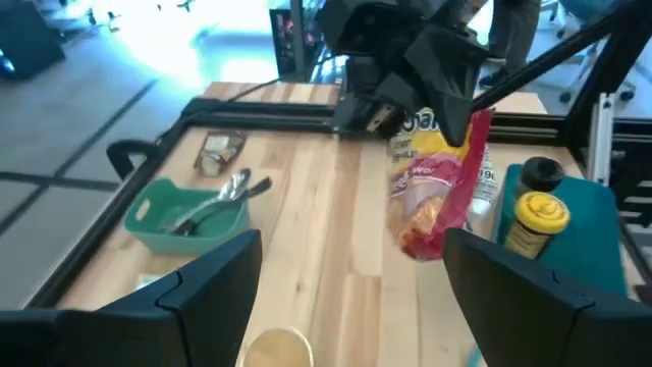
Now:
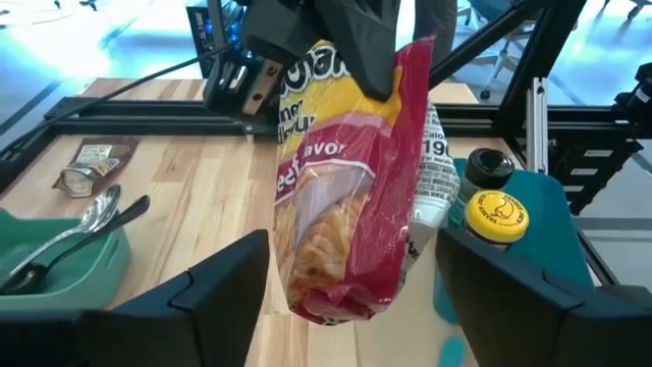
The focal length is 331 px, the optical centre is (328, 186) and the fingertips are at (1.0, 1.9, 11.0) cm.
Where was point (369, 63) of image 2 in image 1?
[452, 127]
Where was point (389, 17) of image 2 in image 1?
[469, 92]
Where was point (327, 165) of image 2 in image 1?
[424, 179]
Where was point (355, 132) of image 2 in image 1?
[440, 163]
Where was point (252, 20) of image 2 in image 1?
[385, 87]
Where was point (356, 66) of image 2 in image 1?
[444, 128]
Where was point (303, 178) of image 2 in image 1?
[410, 184]
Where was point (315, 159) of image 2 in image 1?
[417, 175]
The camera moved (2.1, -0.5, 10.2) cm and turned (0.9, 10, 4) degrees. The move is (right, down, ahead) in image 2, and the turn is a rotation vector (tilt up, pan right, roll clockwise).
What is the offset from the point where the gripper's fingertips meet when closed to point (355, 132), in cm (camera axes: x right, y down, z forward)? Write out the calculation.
Same point in image 1: (440, 163)
Lens distortion: too large to triangulate
Depth by eye ≈ 11.0 cm
Right of the camera = (x - centre x) · depth / focal length = (355 - 328) · 11.0 / 331 = 0.9 cm
Down from the camera = (y - centre y) · depth / focal length = (132 - 186) · 11.0 / 331 = -1.8 cm
Offset = (right, down, depth) - fingertips = (0.9, -1.8, 11.0) - (1.0, 1.9, 11.0) = (-0.1, -3.7, 0.0) cm
If I closed now, would that point be between the fingertips? no
